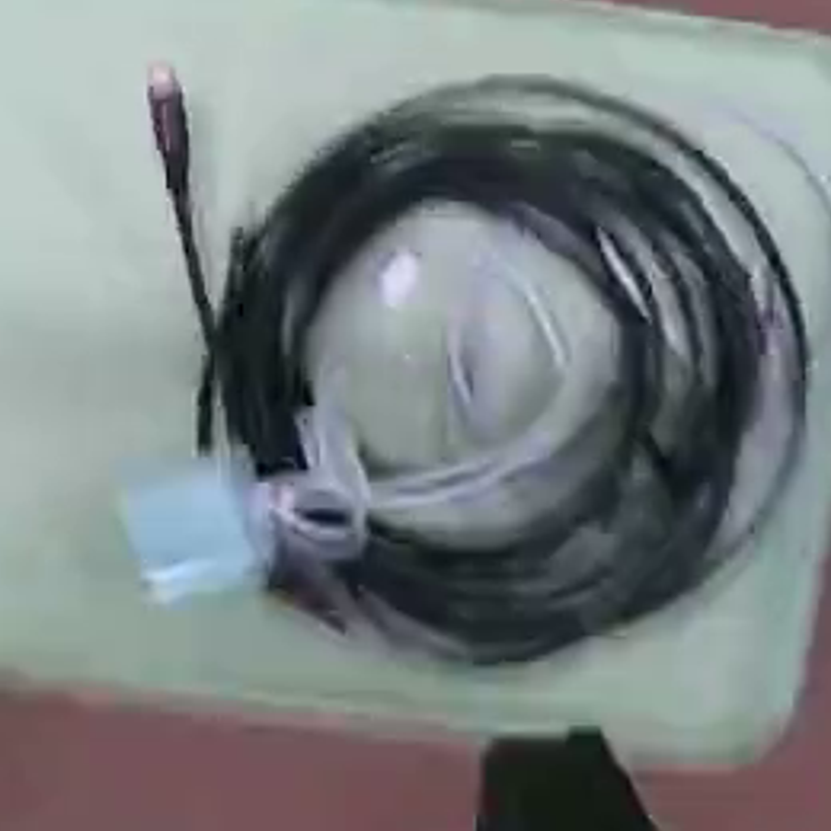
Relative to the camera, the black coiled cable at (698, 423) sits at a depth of 17 inches.
